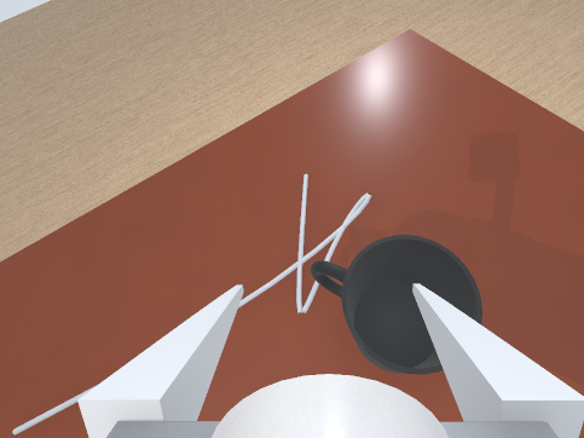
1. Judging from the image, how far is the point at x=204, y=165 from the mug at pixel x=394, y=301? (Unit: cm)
30.3 centimeters
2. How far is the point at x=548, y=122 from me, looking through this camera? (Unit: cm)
32.8 centimeters
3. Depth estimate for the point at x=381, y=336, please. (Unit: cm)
26.9 centimeters
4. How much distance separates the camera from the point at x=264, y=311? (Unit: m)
0.310 meters
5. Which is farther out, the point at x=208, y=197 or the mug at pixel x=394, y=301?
the point at x=208, y=197
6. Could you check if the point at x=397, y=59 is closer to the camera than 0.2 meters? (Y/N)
N
